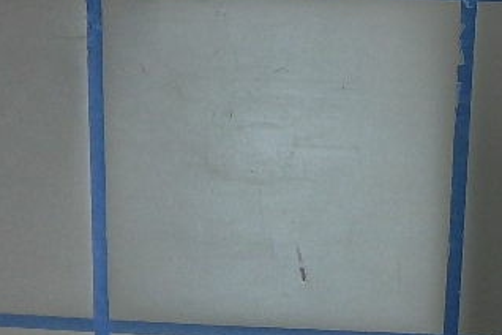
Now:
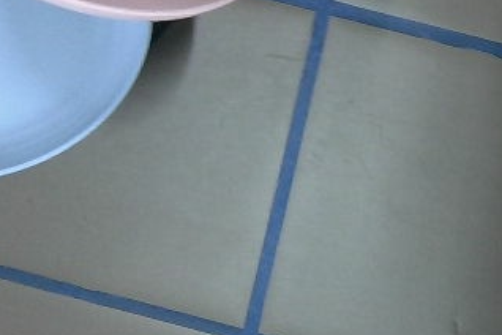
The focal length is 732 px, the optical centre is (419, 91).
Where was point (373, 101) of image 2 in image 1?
[166, 63]
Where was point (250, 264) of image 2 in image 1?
[84, 253]
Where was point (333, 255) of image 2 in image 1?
[165, 226]
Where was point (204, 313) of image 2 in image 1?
[51, 312]
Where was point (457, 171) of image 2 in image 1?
[267, 116]
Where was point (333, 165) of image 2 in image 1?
[142, 136]
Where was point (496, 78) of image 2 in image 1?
[283, 13]
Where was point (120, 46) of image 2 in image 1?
out of view
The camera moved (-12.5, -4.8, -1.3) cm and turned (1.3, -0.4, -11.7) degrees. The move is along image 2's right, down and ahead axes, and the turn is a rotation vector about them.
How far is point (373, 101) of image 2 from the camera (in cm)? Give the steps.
Same point in image 1: (166, 63)
Lens distortion: small
Corrected for the turn = (166, 63) rotated by (-1.3, 0.4, 11.7) degrees = (181, 30)
Disparity in x = 181 - 373 = -192 px
Pixels from centre = 181 - 419 = -238 px
Depth = (focal length * move right - pixels from centre * move ahead) / disparity = (732 * (-12.5) - (-238) * (-1.3)) / (-192) = (-9150 - 309.4) / (-192) = -9459.4 / (-192) = 49.3 cm
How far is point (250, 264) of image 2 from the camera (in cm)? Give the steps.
Same point in image 1: (84, 253)
Lens distortion: small
Corrected for the turn = (84, 253) rotated by (-1.3, 0.4, 11.7) degrees = (61, 199)
Disparity in x = 61 - 250 = -189 px
Pixels from centre = 61 - 419 = -358 px
Depth = (focal length * move right - pixels from centre * move ahead) / disparity = (732 * (-12.5) - (-358) * (-1.3)) / (-189) = (-9150 - 465.4) / (-189) = -9615.4 / (-189) = 50.9 cm
